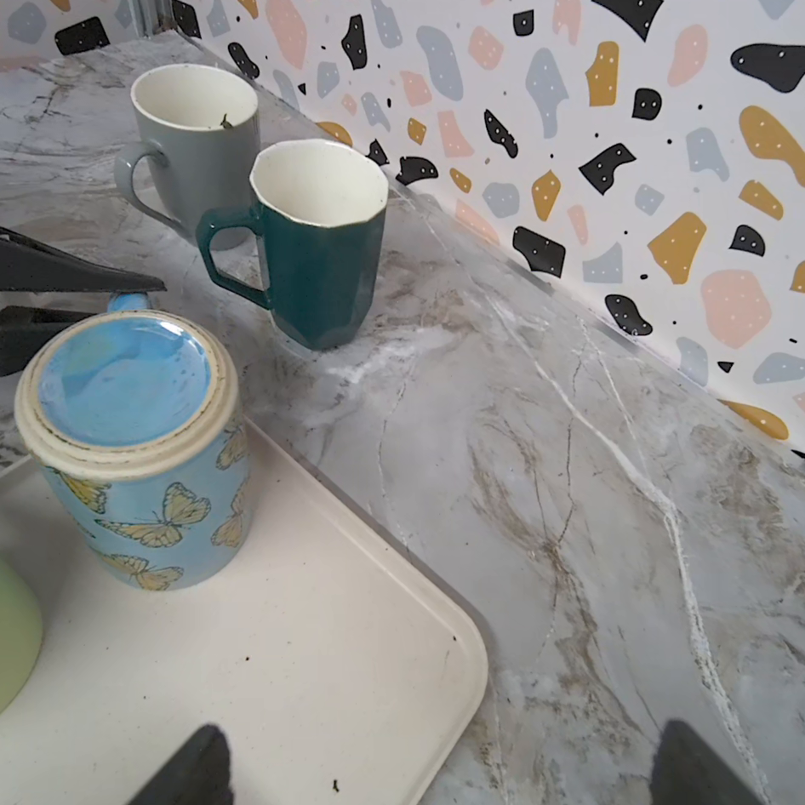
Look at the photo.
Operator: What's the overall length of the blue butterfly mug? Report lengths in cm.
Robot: roughly 13.1 cm
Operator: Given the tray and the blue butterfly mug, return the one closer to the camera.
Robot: the blue butterfly mug
